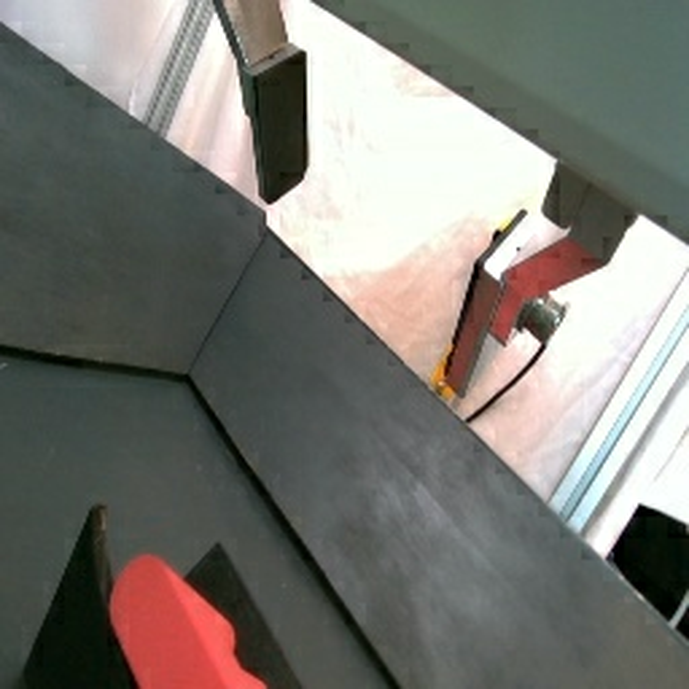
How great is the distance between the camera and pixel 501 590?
14.65 inches

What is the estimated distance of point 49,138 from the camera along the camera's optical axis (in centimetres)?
37.3

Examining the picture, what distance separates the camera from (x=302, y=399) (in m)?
0.471

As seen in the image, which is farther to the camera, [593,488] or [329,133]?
[329,133]

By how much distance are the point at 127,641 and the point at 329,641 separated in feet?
0.695

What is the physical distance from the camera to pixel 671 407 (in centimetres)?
44.0

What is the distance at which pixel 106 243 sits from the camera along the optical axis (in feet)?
1.342

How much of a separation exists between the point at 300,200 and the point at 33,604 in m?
0.576

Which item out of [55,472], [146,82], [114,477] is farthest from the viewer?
[146,82]

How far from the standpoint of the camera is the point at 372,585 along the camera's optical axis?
370 millimetres

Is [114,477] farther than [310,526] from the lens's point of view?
No

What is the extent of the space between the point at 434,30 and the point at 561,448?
51.2 cm

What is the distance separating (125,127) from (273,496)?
0.327 metres

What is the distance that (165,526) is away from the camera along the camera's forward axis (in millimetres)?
314

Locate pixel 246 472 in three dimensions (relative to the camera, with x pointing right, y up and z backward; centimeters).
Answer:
(-9.3, -9.6, -43.2)

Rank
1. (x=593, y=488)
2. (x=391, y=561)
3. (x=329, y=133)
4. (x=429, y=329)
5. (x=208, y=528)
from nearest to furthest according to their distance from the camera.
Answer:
(x=208, y=528)
(x=391, y=561)
(x=593, y=488)
(x=429, y=329)
(x=329, y=133)

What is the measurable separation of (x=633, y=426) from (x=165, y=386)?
0.504m

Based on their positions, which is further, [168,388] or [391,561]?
[168,388]

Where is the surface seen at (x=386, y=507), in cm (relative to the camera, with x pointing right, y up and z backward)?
(4.8, -11.7, -40.9)

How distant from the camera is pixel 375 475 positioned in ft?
1.397

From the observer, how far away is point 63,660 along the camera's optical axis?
182mm

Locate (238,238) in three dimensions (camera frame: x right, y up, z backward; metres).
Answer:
(-0.135, 0.112, -0.577)

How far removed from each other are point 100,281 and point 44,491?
181 millimetres
